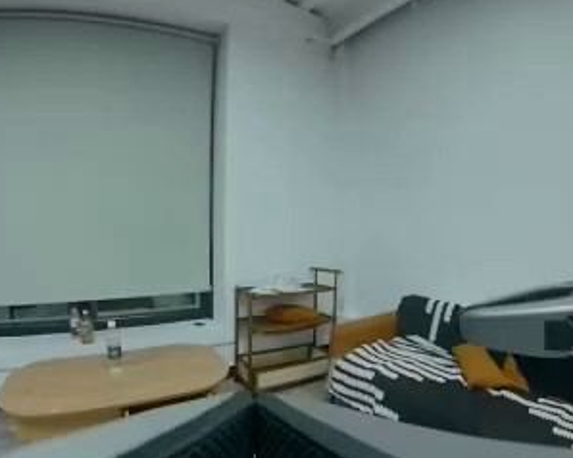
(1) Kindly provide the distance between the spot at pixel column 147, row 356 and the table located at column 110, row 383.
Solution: 1.0 feet
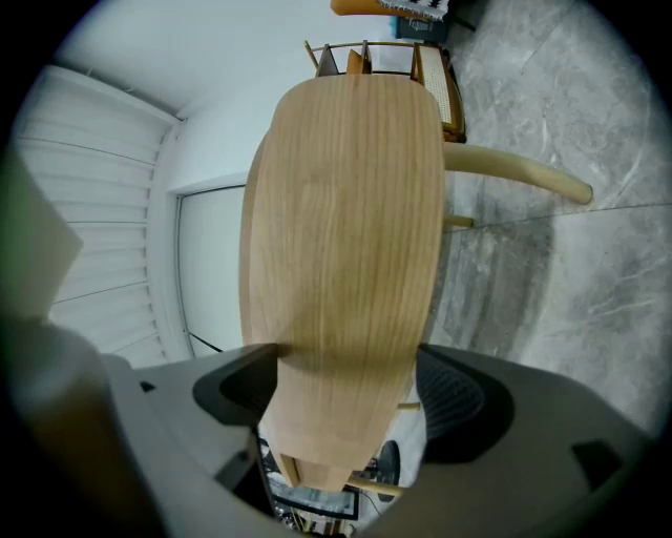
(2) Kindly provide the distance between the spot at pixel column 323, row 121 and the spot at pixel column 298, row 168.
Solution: 0.1 feet
